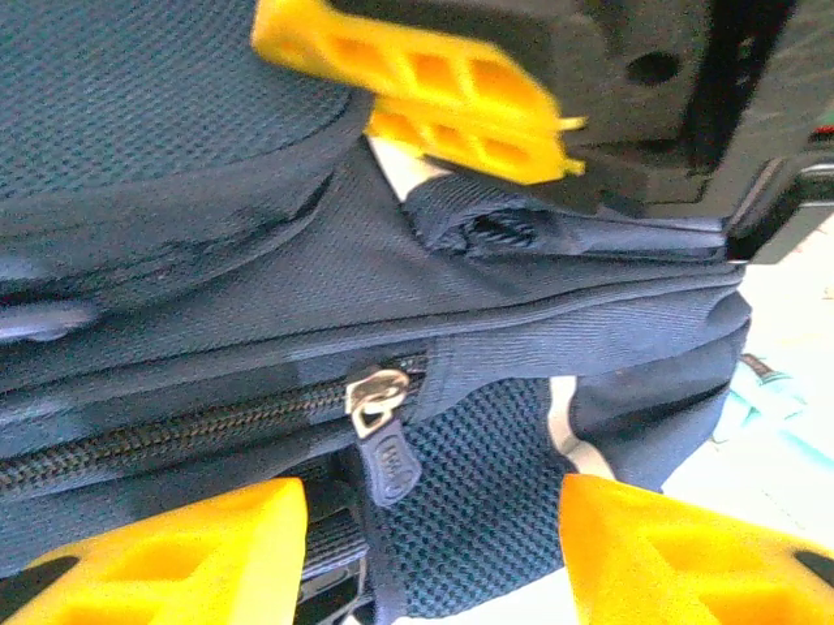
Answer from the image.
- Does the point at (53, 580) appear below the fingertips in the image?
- Yes.
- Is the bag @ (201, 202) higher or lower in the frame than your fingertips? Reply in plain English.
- The bag @ (201, 202) is higher in the frame.
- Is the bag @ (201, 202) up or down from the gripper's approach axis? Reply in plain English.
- You'd move up.
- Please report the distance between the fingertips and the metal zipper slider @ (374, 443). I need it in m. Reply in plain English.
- Estimated at 0.026 m.
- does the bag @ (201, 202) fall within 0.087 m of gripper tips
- Yes
